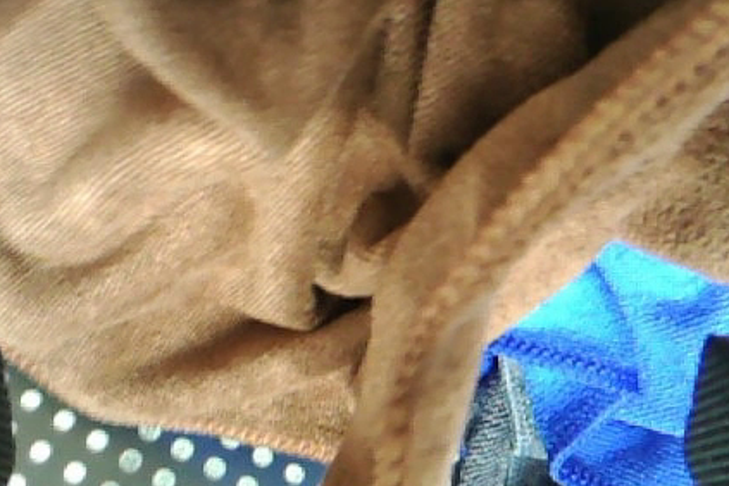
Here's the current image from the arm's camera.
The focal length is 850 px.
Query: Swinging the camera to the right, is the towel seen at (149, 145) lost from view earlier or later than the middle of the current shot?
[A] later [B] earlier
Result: B
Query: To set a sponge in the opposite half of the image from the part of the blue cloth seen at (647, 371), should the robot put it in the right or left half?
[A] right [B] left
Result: B
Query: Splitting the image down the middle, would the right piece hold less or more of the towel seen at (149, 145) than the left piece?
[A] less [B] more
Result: A
